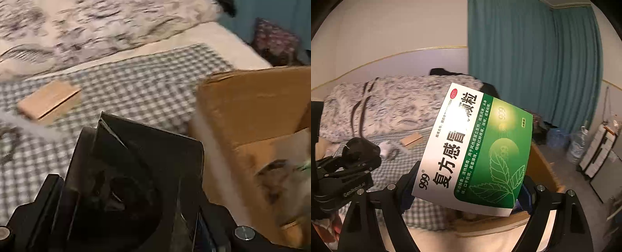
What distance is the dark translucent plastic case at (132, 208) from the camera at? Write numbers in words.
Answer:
eighty-seven millimetres
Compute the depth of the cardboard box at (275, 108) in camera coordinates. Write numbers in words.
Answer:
three hundred ninety-three millimetres
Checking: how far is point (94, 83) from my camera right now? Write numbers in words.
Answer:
five hundred fifty-nine millimetres
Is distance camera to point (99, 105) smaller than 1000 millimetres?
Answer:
yes
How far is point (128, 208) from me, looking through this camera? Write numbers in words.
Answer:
eighty-six millimetres
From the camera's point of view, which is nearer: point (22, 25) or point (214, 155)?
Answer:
point (214, 155)
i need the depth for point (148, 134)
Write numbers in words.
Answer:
ninety-nine millimetres
